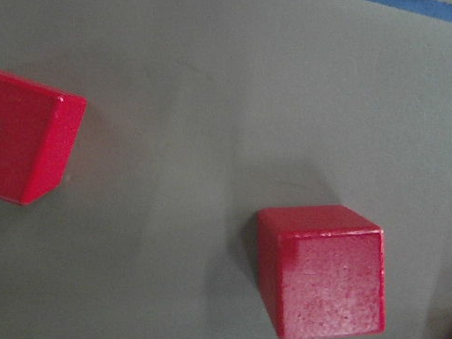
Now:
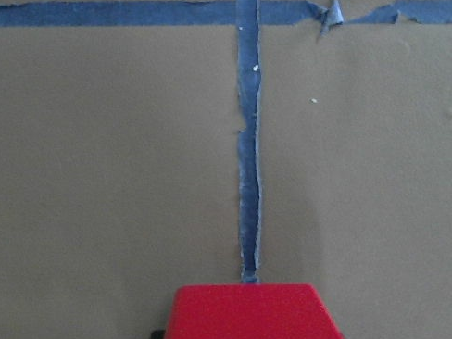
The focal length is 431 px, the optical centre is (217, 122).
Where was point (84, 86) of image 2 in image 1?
[447, 66]
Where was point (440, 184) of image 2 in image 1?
out of view
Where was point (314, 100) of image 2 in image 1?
out of view
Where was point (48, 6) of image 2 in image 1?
[435, 4]
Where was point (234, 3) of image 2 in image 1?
out of view
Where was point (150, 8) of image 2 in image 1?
out of view
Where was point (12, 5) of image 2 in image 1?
out of view
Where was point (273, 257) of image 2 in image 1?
out of view
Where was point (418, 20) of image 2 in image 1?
out of view
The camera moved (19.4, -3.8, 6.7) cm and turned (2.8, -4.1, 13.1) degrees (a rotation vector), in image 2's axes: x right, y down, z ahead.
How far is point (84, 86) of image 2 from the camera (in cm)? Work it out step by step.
In image 1: (447, 66)
Lens distortion: small
With the camera's turn undone = (447, 66) rotated by (-2.8, 4.1, -13.1) degrees = (469, 30)
Shift in x = 469 - 84 = 385 px
Pixels from centre = 469 - 217 = 252 px
Depth = (focal length * move right - pixels from centre * move ahead) / shift = (431 * 19.4 - 252 * 6.7) / 385 = (8361.4 - 1688.4) / 385 = 6673 / 385 = 17.3 cm
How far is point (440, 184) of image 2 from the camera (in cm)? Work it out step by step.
In image 1: out of view, so can't triangulate
Estimated depth: about 17.5 cm
